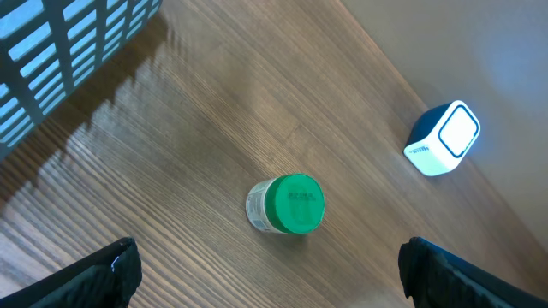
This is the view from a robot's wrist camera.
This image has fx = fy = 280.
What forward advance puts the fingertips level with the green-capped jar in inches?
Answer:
About 6.9 inches.
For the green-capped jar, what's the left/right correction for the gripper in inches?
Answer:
Right by 0.5 inches.
